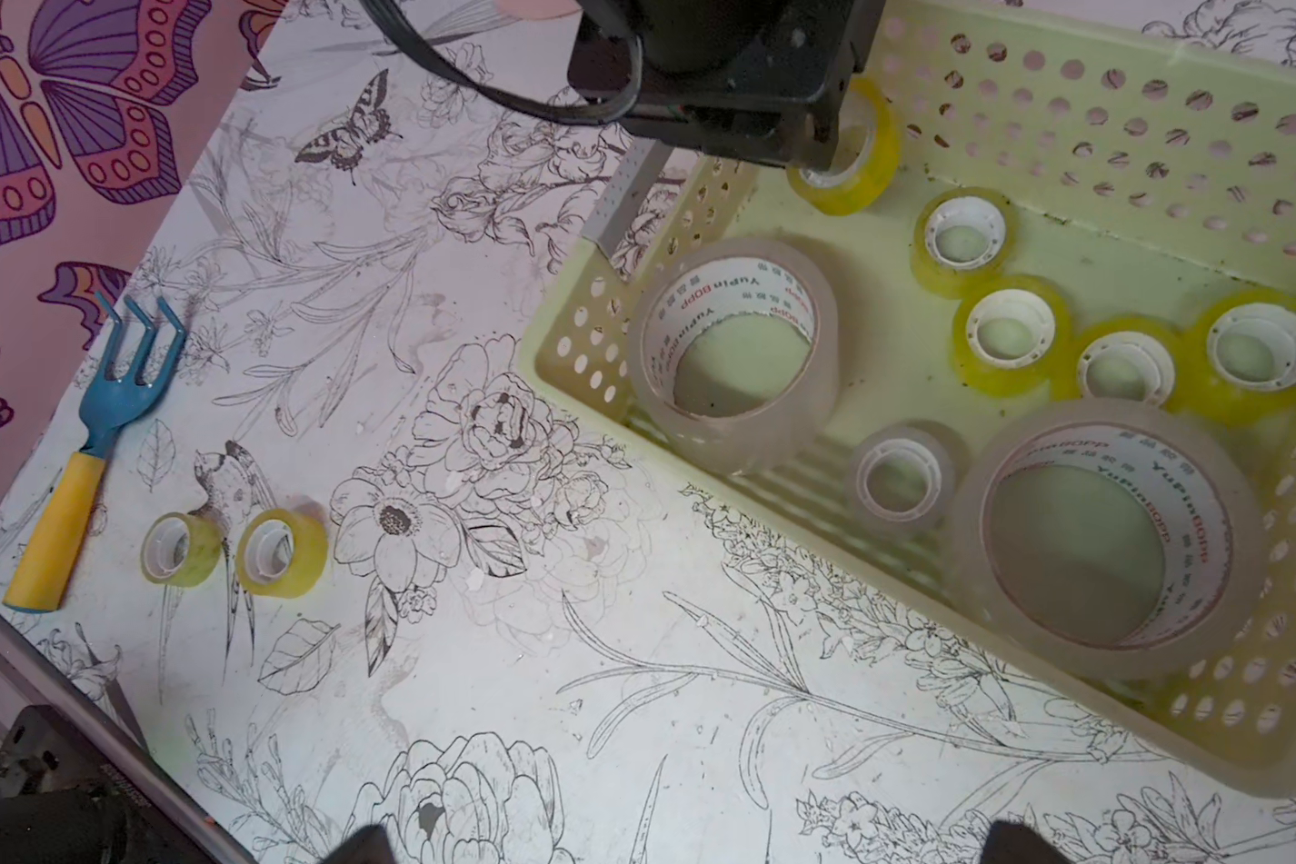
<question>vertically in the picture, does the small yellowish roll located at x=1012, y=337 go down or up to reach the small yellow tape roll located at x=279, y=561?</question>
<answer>Down.</answer>
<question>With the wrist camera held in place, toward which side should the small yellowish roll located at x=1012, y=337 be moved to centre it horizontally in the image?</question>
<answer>Left.</answer>
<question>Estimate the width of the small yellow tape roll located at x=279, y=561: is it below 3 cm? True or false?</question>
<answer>False.</answer>
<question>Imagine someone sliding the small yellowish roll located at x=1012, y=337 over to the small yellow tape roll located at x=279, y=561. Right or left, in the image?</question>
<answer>Left.</answer>
